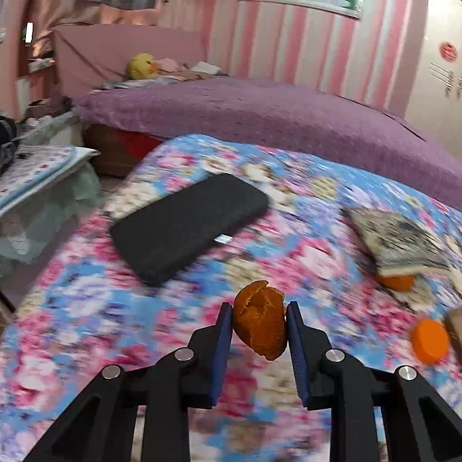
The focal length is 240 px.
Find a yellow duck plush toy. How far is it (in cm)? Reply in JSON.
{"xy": [141, 68], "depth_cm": 114.8}
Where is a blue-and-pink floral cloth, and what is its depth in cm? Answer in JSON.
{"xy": [259, 451], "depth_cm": 9.8}
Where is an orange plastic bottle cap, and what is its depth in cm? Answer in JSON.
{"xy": [430, 337], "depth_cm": 15.3}
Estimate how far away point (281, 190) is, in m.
0.278
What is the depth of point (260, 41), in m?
1.930
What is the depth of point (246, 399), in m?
0.122
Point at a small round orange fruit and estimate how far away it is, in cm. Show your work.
Pixel: (257, 309)
Edge pixels: (257, 281), (260, 355)
Size in the image = sqrt((260 - 257)^2 + (355 - 281)^2) = 74 px
Real size ≈ 3.5 cm
Depth = focal length * real size / size in the image = 240 * 3.5 / 74 = 11.4 cm
